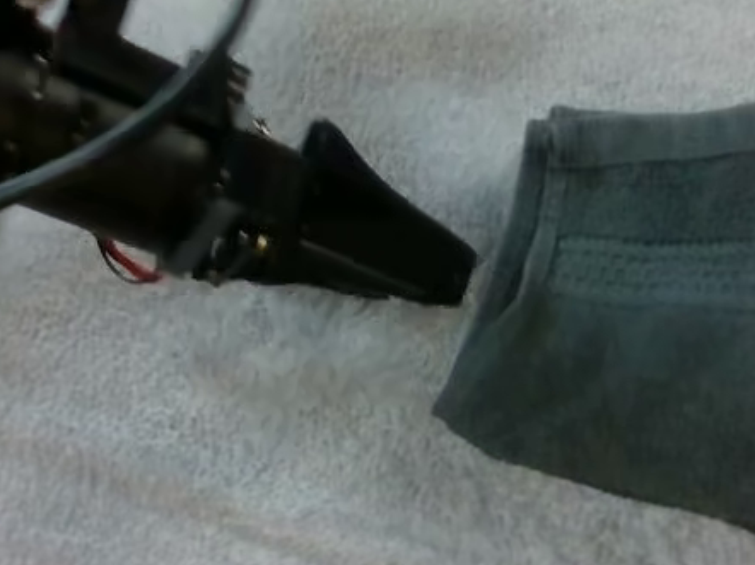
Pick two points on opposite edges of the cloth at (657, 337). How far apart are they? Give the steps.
Physical size: about 14.0 cm
Edges: (629, 496), (697, 115)
Size in pixels = sqrt((697 - 629)^2 + (496 - 115)^2) = 387 px
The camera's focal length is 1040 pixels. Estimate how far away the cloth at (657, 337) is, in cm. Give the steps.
Distance from the camera = focal length * physical size / size in pixels = 1040 * 14.0 / 387 = 37.6 cm
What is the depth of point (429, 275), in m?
0.37
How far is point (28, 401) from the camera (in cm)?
47.6
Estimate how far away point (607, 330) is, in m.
0.37
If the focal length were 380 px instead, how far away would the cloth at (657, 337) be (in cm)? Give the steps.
Distance from the camera = focal length * physical size / size in pixels = 380 * 14.0 / 387 = 13.7 cm
